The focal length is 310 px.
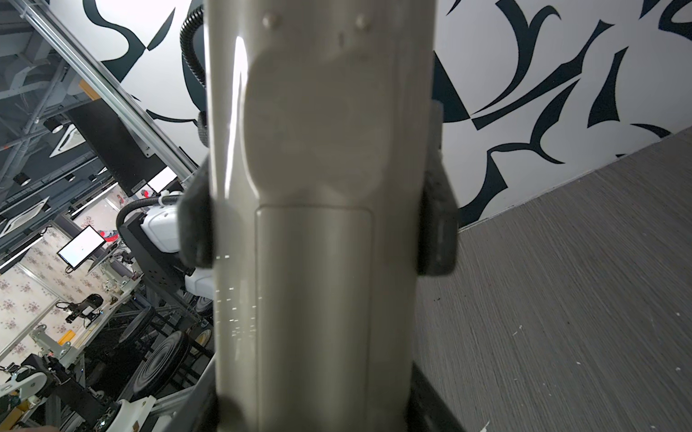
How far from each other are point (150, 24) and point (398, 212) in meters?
0.69

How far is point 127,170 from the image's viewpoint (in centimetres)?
67.8

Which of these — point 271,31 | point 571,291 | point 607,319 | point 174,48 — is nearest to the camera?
point 271,31

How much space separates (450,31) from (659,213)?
0.37 metres

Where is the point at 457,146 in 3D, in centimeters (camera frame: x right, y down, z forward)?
(21.2, -12.8, 61.8)

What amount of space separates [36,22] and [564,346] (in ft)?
3.35

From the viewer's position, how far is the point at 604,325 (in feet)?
1.28

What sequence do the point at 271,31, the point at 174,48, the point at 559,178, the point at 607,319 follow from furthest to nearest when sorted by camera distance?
1. the point at 559,178
2. the point at 174,48
3. the point at 607,319
4. the point at 271,31

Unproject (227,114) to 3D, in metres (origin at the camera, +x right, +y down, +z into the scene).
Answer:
(-0.025, -0.020, 0.060)

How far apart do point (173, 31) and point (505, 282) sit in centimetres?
70.3

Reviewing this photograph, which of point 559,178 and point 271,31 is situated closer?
point 271,31

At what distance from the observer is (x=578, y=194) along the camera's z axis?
52.7 cm

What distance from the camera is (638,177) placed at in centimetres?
48.9

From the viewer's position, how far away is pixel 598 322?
0.39 metres

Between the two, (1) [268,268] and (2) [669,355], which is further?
(2) [669,355]

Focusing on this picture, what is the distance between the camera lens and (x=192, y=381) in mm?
1516

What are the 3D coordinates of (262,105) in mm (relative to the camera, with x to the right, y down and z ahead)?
(-17, -21, 58)

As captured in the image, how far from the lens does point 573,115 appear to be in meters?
0.57

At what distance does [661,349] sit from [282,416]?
43.4 centimetres

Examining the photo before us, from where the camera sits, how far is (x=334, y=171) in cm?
6.1

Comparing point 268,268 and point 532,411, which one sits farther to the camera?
point 532,411

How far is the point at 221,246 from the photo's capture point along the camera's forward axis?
0.218 ft

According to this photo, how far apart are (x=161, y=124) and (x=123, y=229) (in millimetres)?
362
